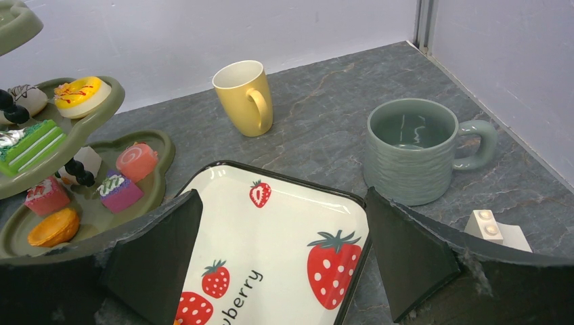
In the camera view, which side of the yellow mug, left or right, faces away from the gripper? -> left
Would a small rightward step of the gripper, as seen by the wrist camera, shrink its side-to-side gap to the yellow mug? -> no
